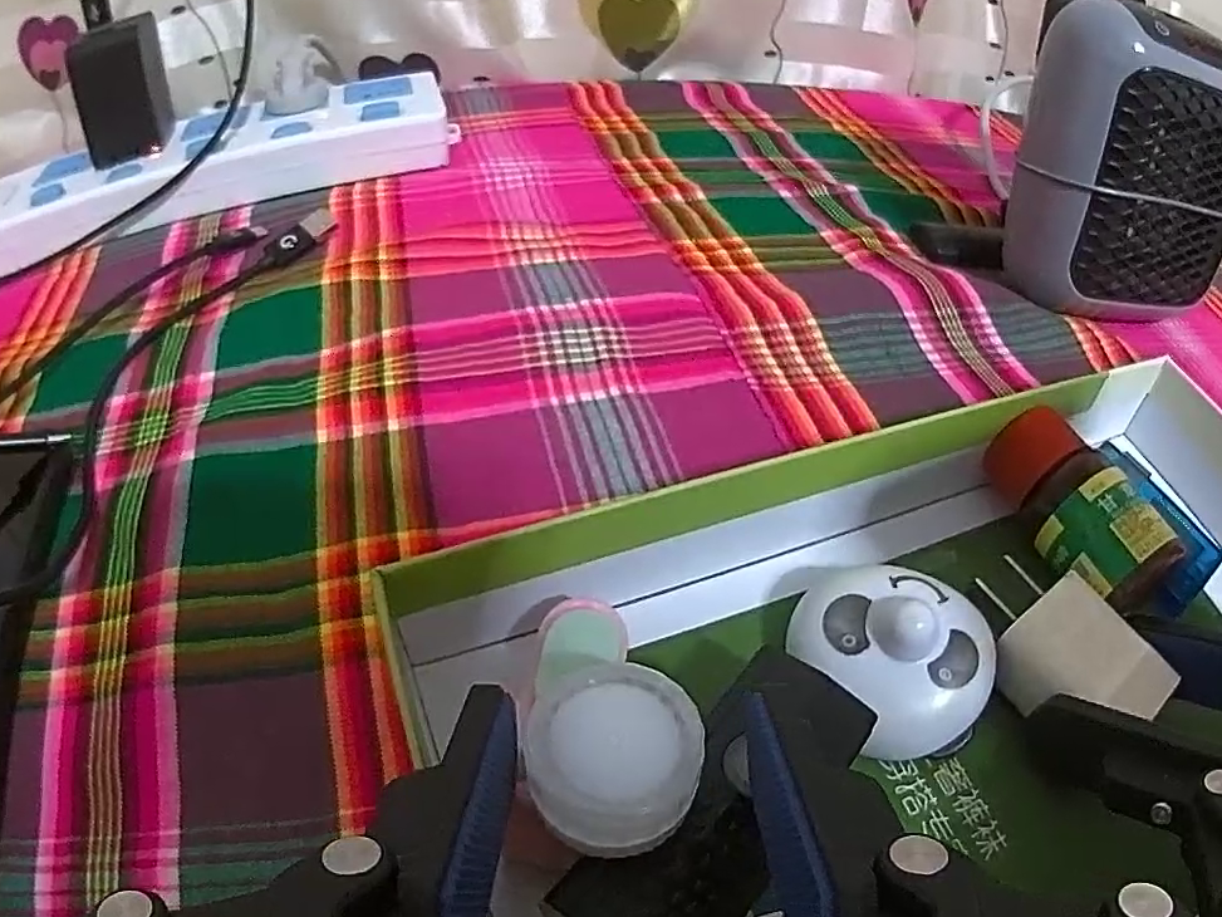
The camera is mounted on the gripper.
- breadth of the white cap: 27 millimeters
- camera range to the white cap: 108 millimeters
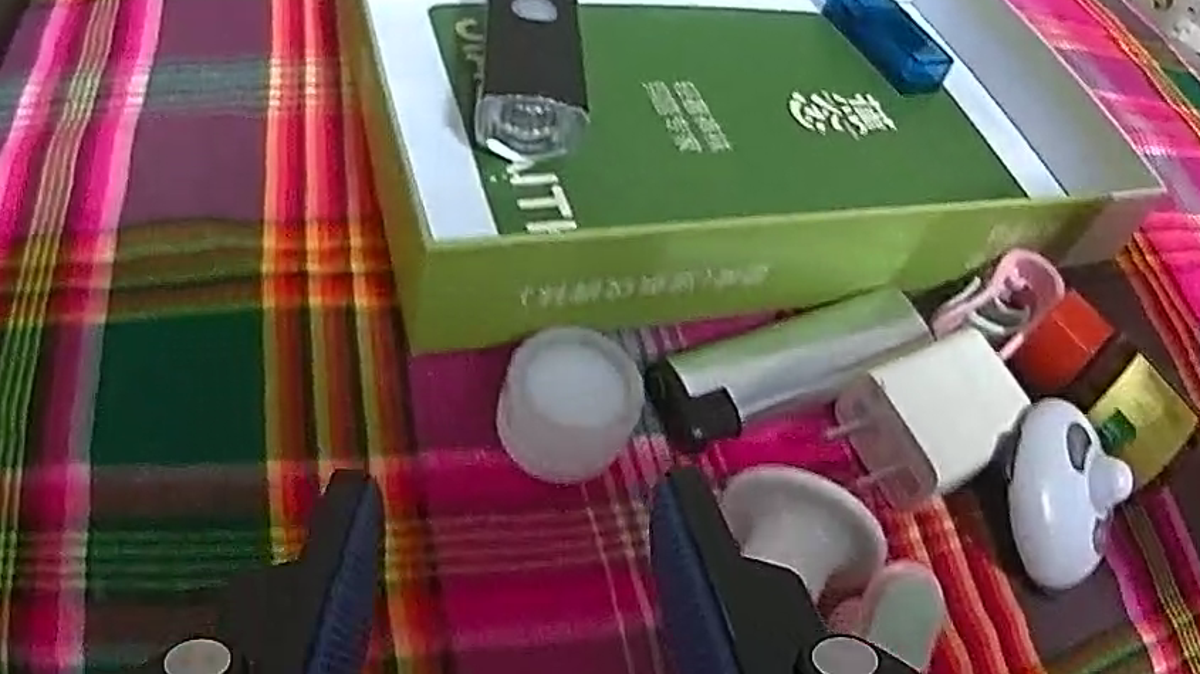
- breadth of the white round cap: 28 millimeters
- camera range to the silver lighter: 189 millimeters
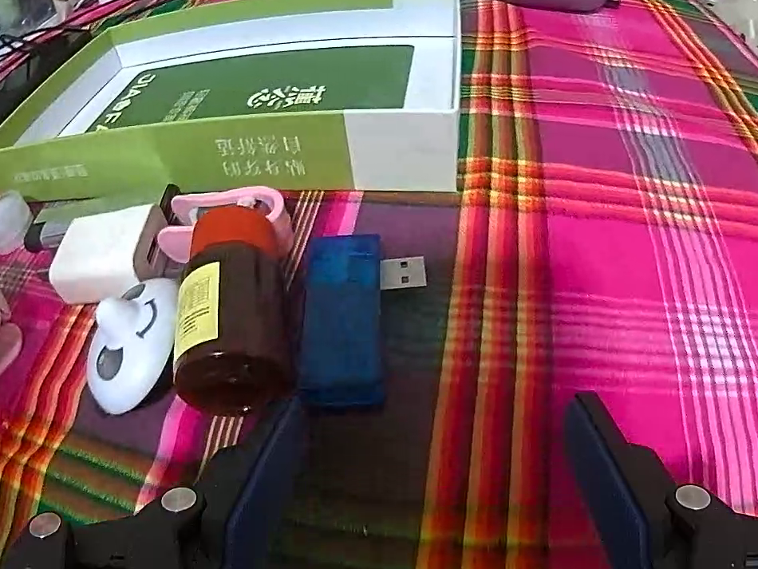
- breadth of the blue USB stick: 21 millimeters
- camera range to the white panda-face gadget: 114 millimeters
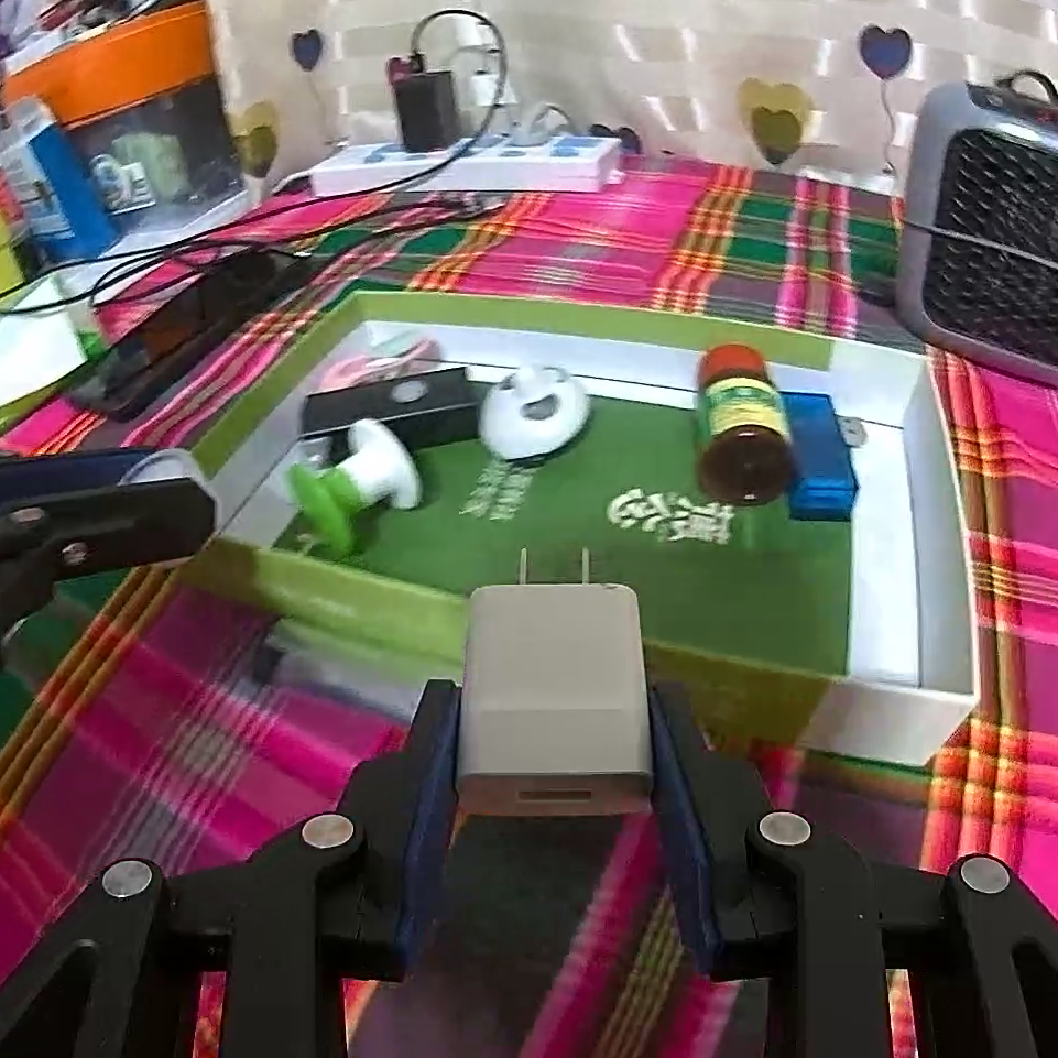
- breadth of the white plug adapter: 31 millimeters
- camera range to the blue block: 208 millimeters
